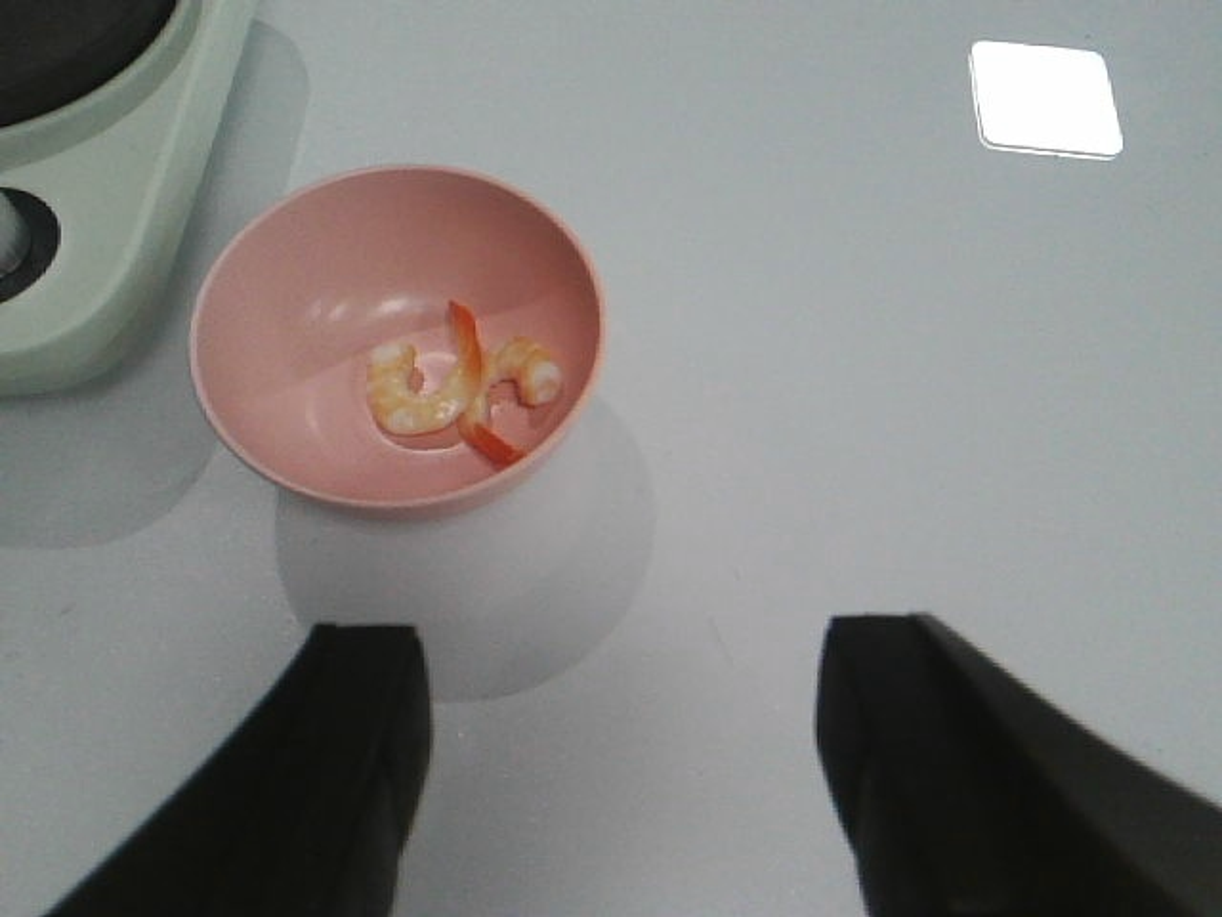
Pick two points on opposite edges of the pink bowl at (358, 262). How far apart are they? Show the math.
Real size ≈ 13.1 cm
Edges: (191, 341), (602, 341)
Apparent size = 602 - 191 = 411 px
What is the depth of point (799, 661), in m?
0.327
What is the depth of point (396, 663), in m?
0.098
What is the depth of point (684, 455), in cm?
36.1
